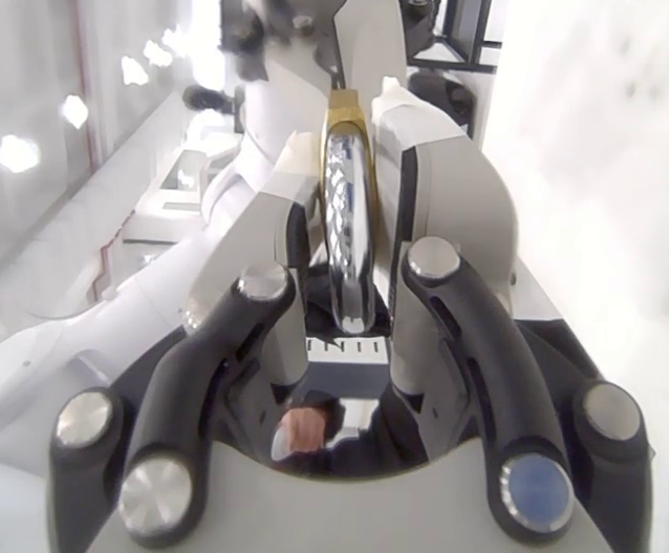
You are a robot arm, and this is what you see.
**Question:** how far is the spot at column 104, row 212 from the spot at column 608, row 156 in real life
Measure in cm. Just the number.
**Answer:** 580.1

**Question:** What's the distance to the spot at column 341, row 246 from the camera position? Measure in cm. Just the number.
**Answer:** 10.4

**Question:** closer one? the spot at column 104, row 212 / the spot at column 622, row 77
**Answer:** spot at column 622, row 77

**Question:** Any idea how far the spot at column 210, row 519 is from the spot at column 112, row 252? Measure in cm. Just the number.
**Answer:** 614.1

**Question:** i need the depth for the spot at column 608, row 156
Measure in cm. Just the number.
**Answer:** 35.0

